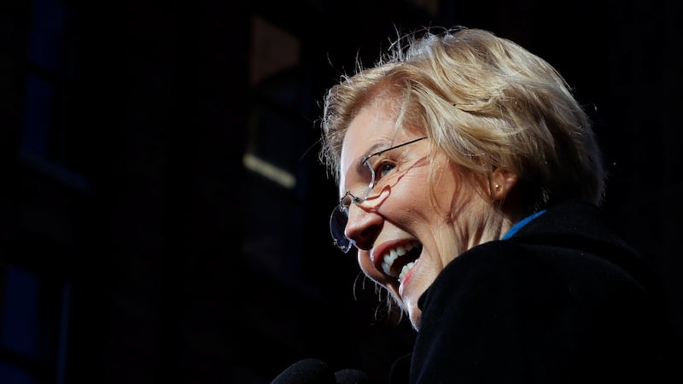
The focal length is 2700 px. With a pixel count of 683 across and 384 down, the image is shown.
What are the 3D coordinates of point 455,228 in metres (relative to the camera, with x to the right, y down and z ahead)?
(0.25, 0.08, 6.03)

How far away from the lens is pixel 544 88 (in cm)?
619

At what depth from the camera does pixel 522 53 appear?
6453 millimetres

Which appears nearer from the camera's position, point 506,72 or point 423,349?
point 423,349

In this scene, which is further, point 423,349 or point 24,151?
point 24,151

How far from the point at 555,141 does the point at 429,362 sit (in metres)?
1.42

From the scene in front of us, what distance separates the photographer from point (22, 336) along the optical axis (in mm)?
21500

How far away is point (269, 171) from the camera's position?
30203 mm

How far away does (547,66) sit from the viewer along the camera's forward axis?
646 cm

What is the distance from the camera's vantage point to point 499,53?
252 inches

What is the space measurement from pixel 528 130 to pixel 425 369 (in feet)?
4.43

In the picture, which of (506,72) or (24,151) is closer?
(506,72)

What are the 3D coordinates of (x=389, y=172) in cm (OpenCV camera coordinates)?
(11, -5, 643)

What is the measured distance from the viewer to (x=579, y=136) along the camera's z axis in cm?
623

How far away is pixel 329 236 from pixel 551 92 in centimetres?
2203

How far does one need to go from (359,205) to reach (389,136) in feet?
0.62

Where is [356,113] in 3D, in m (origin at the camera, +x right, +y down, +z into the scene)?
(0.04, -0.20, 6.98)

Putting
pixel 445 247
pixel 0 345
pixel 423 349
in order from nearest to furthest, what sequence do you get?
pixel 423 349, pixel 445 247, pixel 0 345

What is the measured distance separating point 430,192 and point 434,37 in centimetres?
97

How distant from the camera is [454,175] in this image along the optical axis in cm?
609

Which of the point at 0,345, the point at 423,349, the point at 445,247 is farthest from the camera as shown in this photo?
the point at 0,345

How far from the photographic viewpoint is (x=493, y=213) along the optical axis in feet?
19.9

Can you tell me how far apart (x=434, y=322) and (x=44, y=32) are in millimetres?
18848
